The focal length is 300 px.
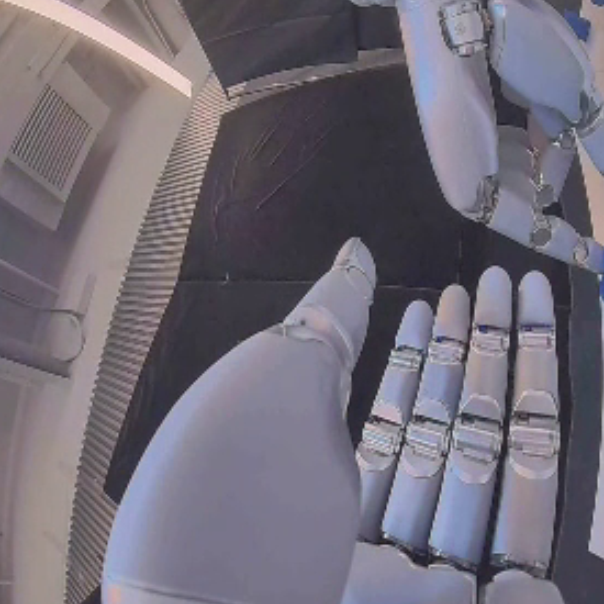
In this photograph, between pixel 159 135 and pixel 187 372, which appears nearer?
pixel 187 372

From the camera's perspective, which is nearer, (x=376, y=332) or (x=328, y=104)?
(x=376, y=332)

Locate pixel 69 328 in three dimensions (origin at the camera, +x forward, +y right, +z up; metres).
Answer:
(1.415, -1.332, -0.063)

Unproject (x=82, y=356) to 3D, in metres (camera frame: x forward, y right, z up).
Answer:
(1.292, -1.135, -0.179)

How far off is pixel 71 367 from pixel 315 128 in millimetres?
1503

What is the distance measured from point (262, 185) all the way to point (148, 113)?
148.4 centimetres

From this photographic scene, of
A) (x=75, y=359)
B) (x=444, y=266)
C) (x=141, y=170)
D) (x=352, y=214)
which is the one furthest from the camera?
(x=141, y=170)

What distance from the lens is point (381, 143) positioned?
2.975 feet

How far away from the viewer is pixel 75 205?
1684 mm

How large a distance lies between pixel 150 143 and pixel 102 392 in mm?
1221

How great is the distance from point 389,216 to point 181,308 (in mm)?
759

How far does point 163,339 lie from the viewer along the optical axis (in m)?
1.05

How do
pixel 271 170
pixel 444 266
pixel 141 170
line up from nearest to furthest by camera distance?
pixel 444 266, pixel 271 170, pixel 141 170

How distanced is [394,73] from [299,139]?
0.42m

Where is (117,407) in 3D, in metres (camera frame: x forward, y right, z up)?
(1.073, -0.776, -0.321)

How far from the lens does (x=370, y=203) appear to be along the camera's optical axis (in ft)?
2.77

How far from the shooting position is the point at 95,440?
1078 mm

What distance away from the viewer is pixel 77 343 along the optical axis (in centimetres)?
133.7

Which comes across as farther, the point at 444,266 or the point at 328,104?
the point at 328,104

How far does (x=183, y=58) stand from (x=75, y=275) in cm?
149.1

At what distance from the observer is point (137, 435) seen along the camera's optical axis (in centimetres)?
94.4

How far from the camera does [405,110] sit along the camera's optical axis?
3.024 ft

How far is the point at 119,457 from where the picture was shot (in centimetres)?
94.9
